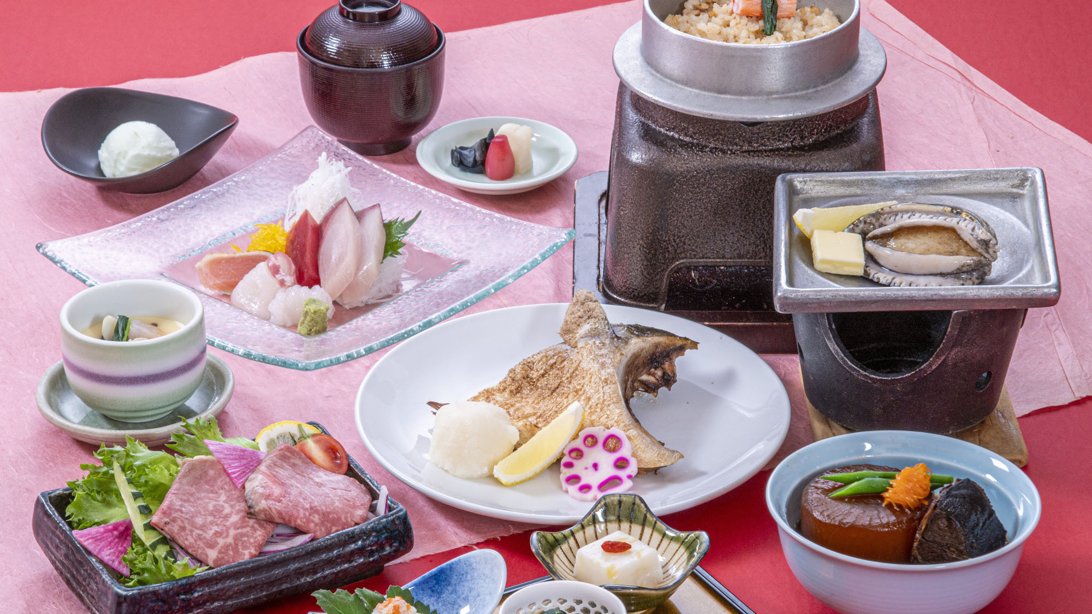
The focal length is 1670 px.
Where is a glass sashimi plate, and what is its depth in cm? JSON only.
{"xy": [261, 197], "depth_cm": 104.3}
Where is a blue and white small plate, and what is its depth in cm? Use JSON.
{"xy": [476, 129], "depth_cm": 115.0}
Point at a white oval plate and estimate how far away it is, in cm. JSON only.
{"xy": [497, 340], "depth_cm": 91.0}
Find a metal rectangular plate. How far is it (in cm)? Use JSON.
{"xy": [945, 188], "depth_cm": 85.8}
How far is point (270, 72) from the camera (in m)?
1.24
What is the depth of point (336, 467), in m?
0.79
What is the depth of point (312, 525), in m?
0.75
